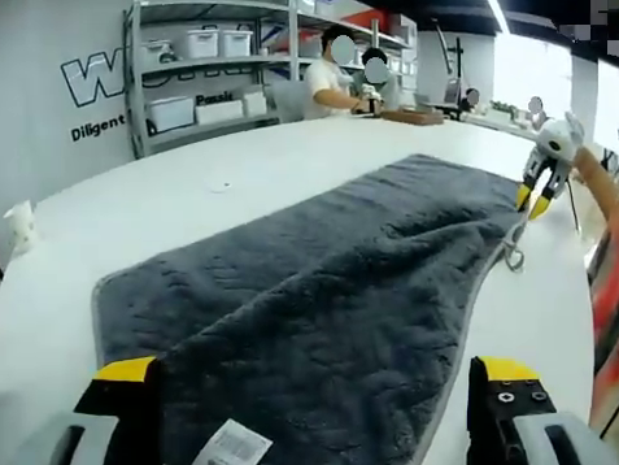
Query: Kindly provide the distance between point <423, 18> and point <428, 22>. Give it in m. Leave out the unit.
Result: 0.194
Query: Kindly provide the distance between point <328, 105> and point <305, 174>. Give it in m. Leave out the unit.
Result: 1.126
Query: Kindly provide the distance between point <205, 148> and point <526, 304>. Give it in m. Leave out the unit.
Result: 0.925
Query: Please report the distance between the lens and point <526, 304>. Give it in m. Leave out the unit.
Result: 0.201
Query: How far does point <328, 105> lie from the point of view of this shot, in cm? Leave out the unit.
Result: 146.4
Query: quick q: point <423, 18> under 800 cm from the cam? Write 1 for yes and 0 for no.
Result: 1
